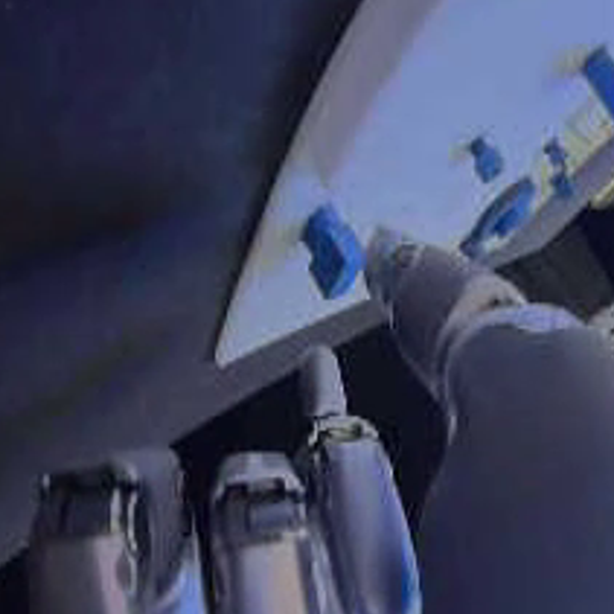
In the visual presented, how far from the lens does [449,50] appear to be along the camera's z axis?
0.343 ft

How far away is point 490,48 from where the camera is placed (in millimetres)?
110

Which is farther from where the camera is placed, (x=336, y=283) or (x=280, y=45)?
(x=336, y=283)

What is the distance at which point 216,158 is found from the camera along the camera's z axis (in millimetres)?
121

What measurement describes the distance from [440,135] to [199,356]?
0.14 m

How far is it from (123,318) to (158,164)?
56 millimetres

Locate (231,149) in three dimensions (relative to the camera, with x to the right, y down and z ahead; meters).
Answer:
(-0.024, -0.038, 0.122)

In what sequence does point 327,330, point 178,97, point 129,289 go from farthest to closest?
1. point 327,330
2. point 129,289
3. point 178,97

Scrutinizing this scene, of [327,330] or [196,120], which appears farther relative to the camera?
[327,330]

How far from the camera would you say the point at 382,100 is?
0.11 meters

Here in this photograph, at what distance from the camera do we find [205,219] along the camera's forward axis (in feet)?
0.45

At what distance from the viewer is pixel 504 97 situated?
141 millimetres

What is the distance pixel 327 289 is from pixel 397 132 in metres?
0.06

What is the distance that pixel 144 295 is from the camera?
0.14m

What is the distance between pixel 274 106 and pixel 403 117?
0.04 metres

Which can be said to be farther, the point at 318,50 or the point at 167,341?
the point at 167,341

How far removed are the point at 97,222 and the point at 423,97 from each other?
0.325 ft

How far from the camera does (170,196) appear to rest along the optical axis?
120mm

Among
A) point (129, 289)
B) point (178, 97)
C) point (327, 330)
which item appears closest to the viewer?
point (178, 97)

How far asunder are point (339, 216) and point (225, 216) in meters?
0.04

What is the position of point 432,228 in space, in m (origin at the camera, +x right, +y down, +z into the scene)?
(0.077, -0.041, 0.242)

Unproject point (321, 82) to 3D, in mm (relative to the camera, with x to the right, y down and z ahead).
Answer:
(2, -55, 117)

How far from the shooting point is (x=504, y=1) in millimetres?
95
